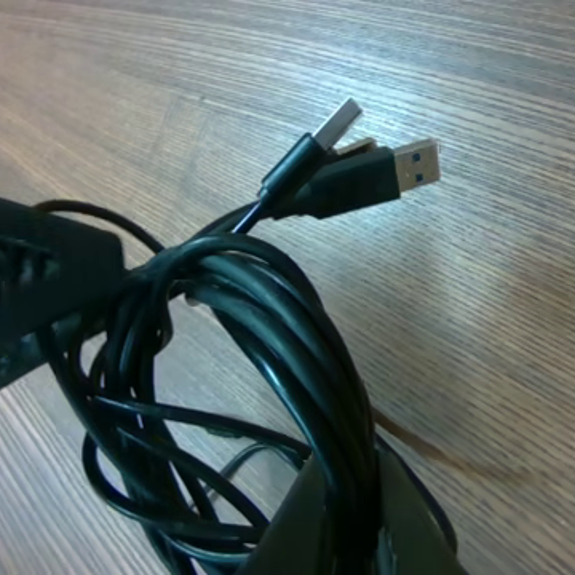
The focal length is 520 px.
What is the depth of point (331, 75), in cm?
25.1
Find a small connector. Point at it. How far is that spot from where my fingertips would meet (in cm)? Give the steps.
Where the fingertips would meet: pixel (356, 476), depth ≈ 9.5 cm
Small connector: pixel (364, 181), depth ≈ 13.8 cm
Forward = object depth - fingertip depth = 13.8 - 9.5 = 4.3 cm
Right of the fingertips ≈ 0.2 cm
Down from the fingertips ≈ -6.3 cm
Straight-line distance = √(forward² + right² + down²) = √(4.3² + 0.2² + (-6.3)²) = 7.6 cm
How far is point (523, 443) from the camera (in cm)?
18.4
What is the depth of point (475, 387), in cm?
19.6
